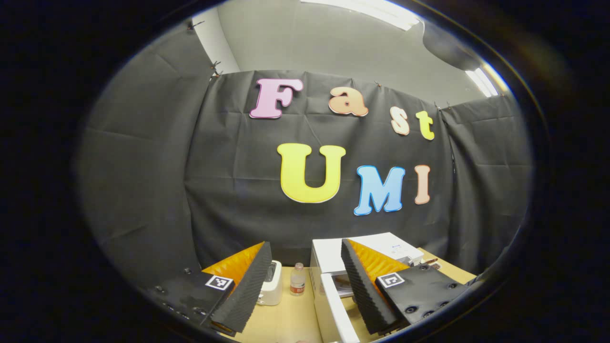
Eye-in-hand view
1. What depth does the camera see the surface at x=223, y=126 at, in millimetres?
Approximately 727 millimetres
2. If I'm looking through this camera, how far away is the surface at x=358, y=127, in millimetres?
Approximately 844 millimetres
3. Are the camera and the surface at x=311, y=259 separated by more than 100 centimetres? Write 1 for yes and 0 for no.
0
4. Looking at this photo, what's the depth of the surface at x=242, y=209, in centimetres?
Approximately 69.7 centimetres
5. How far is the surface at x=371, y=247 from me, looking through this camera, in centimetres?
Approximately 55.1 centimetres
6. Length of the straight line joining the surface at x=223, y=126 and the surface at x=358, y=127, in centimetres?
Approximately 79.2 centimetres
